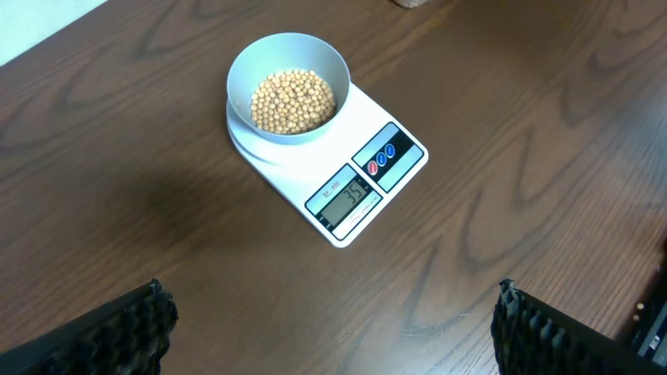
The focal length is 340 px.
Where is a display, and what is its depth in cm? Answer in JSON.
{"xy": [352, 193], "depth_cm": 36.4}
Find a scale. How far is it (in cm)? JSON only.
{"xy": [339, 175], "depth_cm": 36.6}
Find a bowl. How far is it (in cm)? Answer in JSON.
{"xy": [286, 51], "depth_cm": 36.0}
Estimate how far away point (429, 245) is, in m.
0.367
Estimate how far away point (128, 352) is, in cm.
7.7
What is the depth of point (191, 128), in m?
0.400
